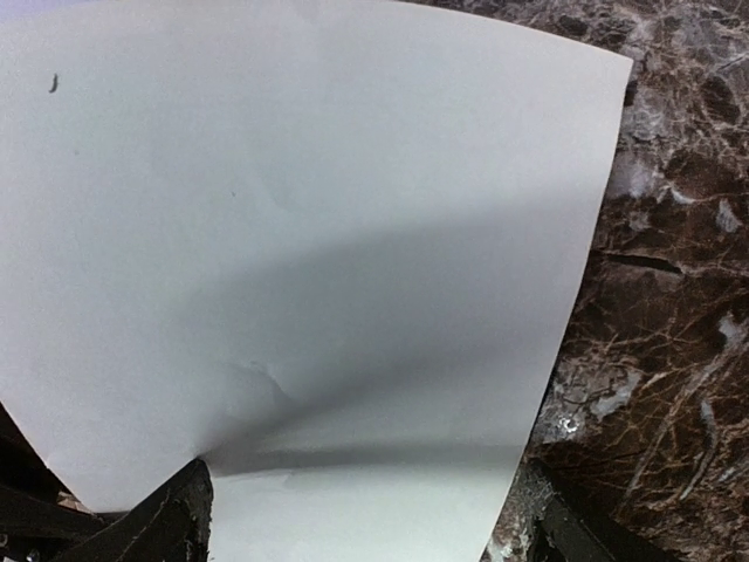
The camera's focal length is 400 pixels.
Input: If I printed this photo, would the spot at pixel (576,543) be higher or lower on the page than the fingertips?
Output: lower
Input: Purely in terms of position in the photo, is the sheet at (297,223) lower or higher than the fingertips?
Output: higher
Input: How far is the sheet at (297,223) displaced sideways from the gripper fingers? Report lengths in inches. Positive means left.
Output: 0.7
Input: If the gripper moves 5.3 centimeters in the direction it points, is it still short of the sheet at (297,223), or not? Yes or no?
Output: no
